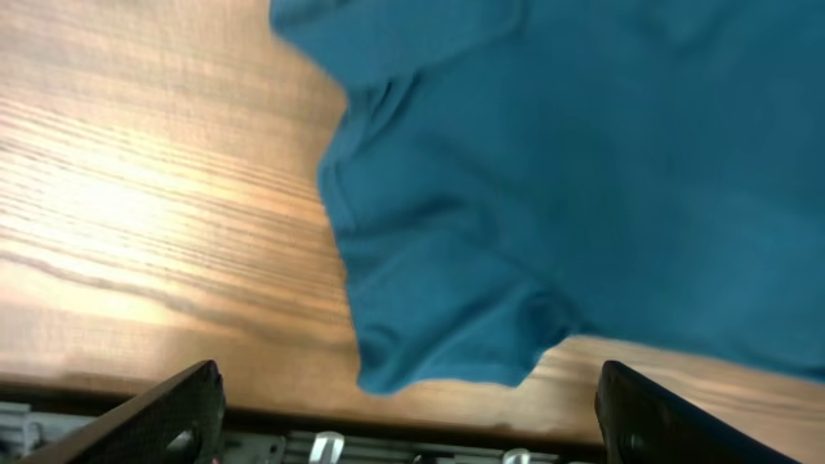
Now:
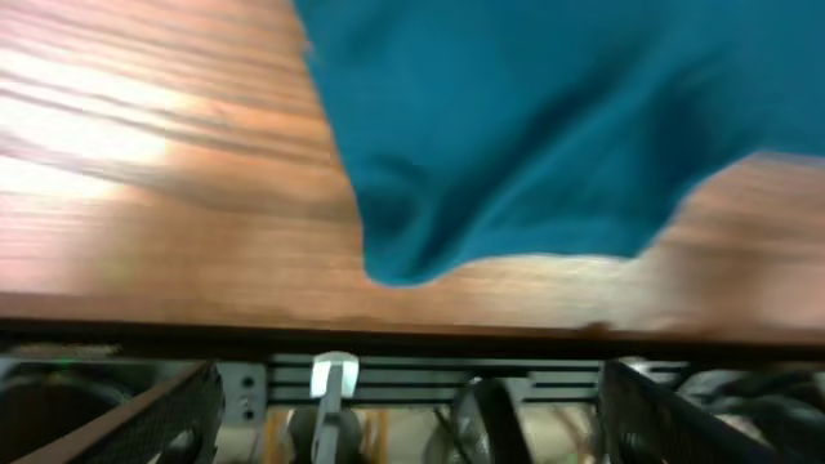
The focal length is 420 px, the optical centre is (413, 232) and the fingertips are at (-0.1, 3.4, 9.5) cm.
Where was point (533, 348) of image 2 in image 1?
[457, 439]
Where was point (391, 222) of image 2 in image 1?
[376, 358]
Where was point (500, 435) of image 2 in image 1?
out of view
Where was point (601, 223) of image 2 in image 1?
[494, 366]
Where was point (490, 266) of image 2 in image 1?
[432, 384]
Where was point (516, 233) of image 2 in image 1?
[447, 368]
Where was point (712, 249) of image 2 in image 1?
[570, 382]
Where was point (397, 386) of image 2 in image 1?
[366, 458]
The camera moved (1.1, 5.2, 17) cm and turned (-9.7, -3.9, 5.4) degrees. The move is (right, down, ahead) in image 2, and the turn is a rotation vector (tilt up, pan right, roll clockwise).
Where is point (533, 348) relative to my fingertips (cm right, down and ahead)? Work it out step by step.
Same point in image 1: (457, 439)
Lens distortion: small
Corrected for the turn = (457, 439) rotated by (9.7, 3.9, -5.4) degrees = (498, 352)
Disparity in x = 498 - 533 = -35 px
Pixels from centre = 498 - 413 = 85 px
Depth = (focal length · move right - pixels from centre · move ahead) / disparity = (420 · 1.1 - 85 · 17) / (-35) = (462 - 1445) / (-35) = -983 / (-35) = 28.1 cm
Right of the camera = (x - centre x) · depth / focal length = (533 - 413) · 28.1 / 420 = 8.0 cm
Down from the camera = (y - centre y) · depth / focal length = (348 - 232) · 28.1 / 420 = 7.8 cm
Offset = (right, down, depth) - fingertips = (8.0, 7.8, 28.1) - (-0.1, 3.4, 9.5) = (8.1, 4.4, 18.6) cm
Between the fingers? no
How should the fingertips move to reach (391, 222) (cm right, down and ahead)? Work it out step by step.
Same point in image 1: (376, 358)
Lens distortion: small
Corrected for the turn = (376, 358) rotated by (9.7, 3.9, -5.4) degrees = (414, 285)
Disparity in y = 285 - 222 = 63 px
Pixels from centre = 285 - 232 = 53 px
Depth = (focal length · move down - pixels from centre · move ahead) / disparity = (420 · 5.2 - 53 · 17) / 63 = (2184 - 901) / 63 = 1283 / 63 = 20.4 cm
Right of the camera = (x - centre x) · depth / focal length = (391 - 413) · 20.4 / 420 = -1.1 cm
Down from the camera = (y - centre y) · depth / focal length = (222 - 232) · 20.4 / 420 = -0.5 cm
Offset = (right, down, depth) - fingertips = (-1.1, -0.5, 20.4) - (-0.1, 3.4, 9.5) = (-1.0, -3.9, 10.9) cm
Between the fingers? no
